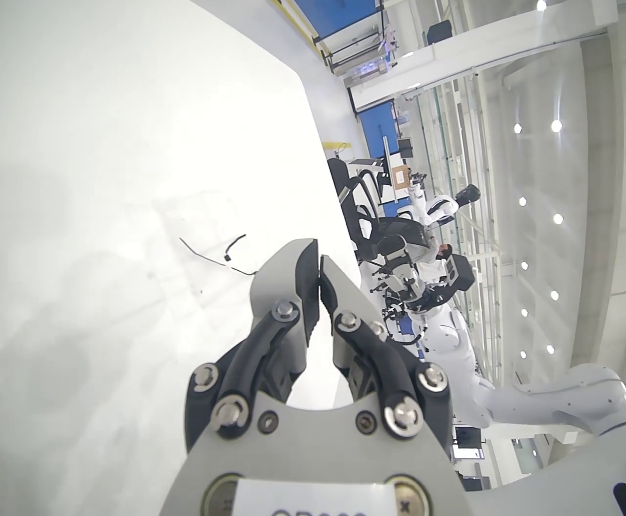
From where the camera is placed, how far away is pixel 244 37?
0.339 metres

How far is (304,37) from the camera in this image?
9.626 feet

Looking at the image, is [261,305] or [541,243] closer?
[261,305]

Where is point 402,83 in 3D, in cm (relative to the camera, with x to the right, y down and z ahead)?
(171.9, -357.5, 463.5)

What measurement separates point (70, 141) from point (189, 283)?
119mm

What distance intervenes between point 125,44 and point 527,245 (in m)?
6.148

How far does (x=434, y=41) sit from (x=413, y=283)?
18.834 ft

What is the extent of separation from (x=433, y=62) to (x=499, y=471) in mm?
7978

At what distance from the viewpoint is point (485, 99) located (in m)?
4.238

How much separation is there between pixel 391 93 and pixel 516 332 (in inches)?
238.63

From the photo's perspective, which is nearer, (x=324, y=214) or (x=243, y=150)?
(x=243, y=150)

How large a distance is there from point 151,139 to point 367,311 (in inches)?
8.41

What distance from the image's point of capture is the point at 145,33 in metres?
0.185

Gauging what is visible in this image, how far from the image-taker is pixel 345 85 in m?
5.010

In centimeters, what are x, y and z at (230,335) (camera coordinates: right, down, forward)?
(-8.5, 7.5, 22.4)

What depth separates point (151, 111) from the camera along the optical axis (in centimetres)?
18.4

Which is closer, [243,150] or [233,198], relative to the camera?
[233,198]

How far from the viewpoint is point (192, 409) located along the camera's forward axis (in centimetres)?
6.2

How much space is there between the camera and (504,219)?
4875 millimetres

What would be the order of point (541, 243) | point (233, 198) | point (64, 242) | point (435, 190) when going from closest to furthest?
point (64, 242)
point (233, 198)
point (541, 243)
point (435, 190)

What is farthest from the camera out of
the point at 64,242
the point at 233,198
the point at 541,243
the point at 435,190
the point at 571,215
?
the point at 435,190

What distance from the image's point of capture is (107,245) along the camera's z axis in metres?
0.142

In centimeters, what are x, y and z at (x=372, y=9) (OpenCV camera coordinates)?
(69.5, -322.2, 279.0)
